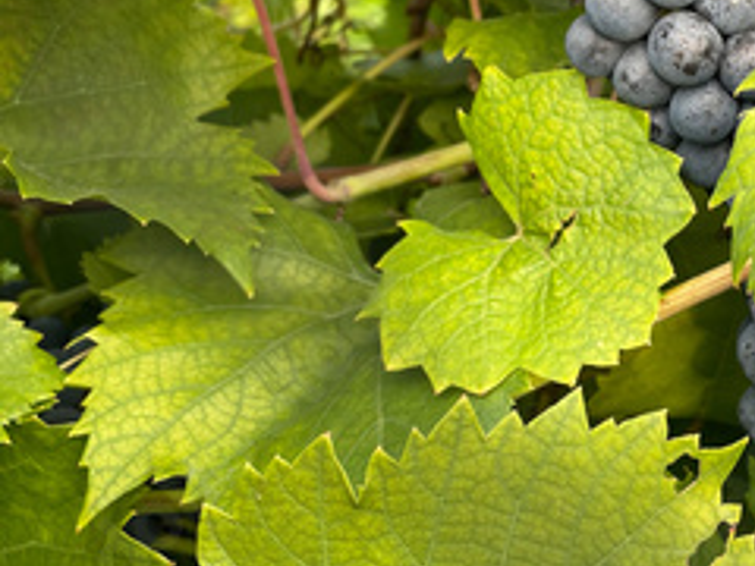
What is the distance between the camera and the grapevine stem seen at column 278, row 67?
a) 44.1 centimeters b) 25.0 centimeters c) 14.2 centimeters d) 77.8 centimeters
a)
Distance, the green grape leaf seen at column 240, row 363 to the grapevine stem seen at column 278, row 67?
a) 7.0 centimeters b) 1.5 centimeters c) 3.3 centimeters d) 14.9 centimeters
a)
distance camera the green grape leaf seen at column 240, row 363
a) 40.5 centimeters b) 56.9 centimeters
a)
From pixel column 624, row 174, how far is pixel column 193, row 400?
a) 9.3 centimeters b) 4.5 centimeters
a)
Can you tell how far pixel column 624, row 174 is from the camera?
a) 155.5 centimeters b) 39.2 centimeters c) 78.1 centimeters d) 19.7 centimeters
b)
